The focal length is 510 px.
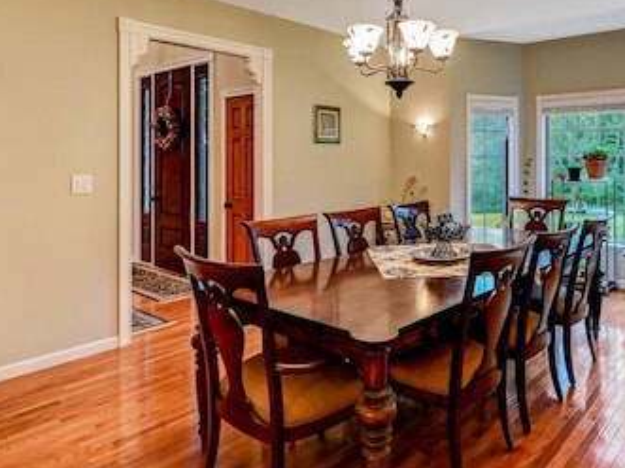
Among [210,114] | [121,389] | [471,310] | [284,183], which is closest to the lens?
[471,310]

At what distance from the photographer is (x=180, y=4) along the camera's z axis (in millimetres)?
3982

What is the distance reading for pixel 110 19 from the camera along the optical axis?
369 cm

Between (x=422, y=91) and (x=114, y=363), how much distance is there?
3841 millimetres

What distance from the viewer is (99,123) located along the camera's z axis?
3738mm

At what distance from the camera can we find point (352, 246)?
3.50m

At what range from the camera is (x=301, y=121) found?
16.0 ft

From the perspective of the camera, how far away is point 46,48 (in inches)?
136

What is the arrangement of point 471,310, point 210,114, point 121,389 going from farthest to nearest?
point 210,114 > point 121,389 > point 471,310

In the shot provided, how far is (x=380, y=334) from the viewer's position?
1.78 meters

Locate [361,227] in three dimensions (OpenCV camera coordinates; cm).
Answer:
(36, -6, 354)

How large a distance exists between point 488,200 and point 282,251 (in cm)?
340

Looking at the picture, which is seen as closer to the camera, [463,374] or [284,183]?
[463,374]

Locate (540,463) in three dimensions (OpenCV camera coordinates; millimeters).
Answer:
(1022, 1006, 2274)

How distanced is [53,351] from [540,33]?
5.08 meters

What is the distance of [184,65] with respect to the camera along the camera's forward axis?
242 inches

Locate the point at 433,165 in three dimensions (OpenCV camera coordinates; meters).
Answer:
(1.35, -0.77, 5.47)

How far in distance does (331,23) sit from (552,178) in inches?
118

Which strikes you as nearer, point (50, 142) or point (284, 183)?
point (50, 142)

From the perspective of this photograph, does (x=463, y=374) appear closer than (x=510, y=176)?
Yes

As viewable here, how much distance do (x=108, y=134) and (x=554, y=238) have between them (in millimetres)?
3034

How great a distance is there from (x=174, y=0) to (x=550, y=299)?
3405 millimetres

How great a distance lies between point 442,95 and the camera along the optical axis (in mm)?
5269
